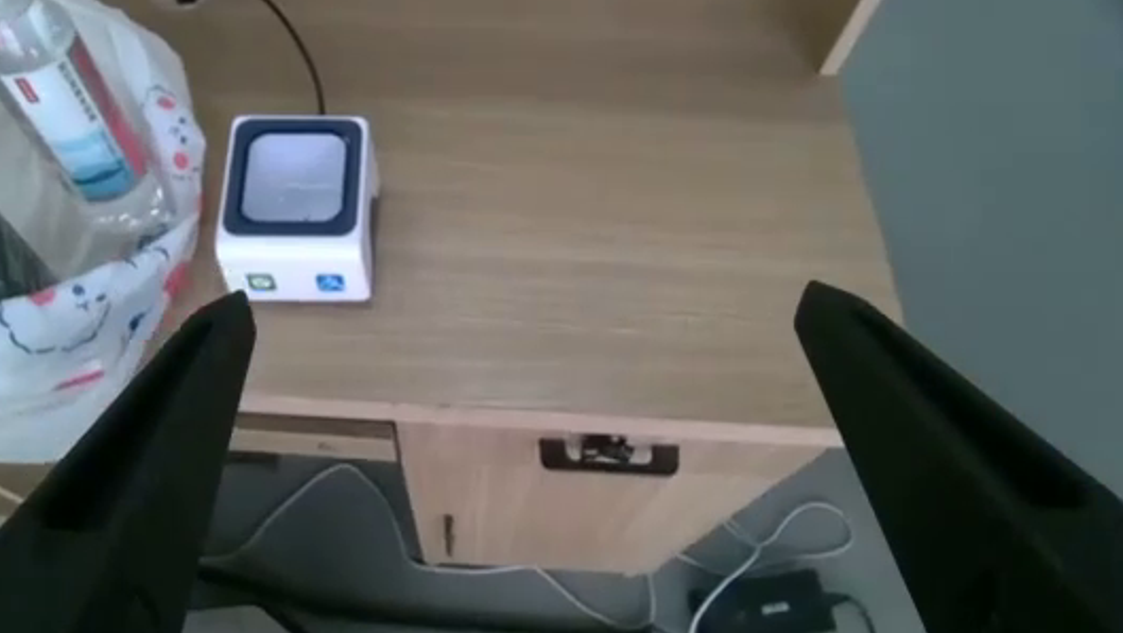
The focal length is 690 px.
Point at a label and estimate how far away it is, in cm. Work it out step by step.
Location: (60, 94)
Endpoints: (48, 144), (116, 105)
Size in pixels = √((116 − 48)² + (144 − 105)²) = 78 px
Actual size ≈ 5.1 cm
Depth = focal length × actual size / size in pixels = 690 × 5.1 / 78 = 45.1 cm
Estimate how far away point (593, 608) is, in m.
1.06
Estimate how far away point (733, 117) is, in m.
0.59
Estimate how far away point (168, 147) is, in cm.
47.4
